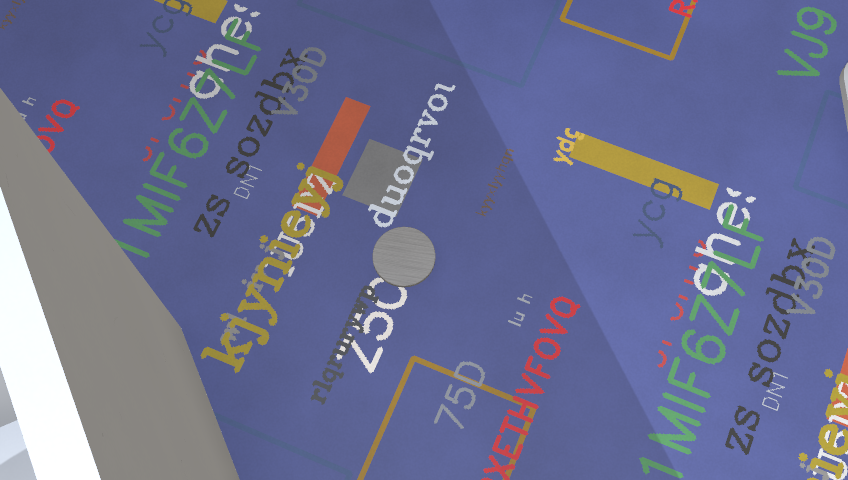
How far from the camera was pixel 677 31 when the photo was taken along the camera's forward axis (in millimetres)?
459

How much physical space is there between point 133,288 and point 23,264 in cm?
13.3

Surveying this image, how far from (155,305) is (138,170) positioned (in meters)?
0.094

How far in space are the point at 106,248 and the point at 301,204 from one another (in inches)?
5.41

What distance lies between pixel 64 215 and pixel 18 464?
6.93 inches

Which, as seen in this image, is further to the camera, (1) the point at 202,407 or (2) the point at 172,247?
(2) the point at 172,247

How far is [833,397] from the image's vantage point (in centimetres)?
40.6

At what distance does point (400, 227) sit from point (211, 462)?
129 millimetres

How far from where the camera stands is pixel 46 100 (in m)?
0.449

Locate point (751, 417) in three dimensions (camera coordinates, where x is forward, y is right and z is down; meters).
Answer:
(0.404, 0.118, 0.064)

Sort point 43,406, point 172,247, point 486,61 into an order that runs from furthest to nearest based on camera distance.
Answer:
point 486,61 > point 172,247 > point 43,406

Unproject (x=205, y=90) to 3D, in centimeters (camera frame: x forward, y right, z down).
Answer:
(45.1, -8.8, -6.0)

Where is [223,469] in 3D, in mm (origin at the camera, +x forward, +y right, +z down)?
(359, -64, 74)

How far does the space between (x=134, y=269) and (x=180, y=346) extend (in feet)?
0.160

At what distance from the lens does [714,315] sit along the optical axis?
0.417 metres

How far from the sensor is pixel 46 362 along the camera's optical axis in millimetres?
186

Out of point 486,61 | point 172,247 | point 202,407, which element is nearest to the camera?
point 202,407

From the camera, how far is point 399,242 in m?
0.425

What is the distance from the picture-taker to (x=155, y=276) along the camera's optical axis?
1.389 ft

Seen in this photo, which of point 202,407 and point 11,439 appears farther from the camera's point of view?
point 11,439

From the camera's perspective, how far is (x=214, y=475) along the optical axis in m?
0.329

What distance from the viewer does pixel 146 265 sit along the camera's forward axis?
425mm

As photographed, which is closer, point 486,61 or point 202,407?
point 202,407
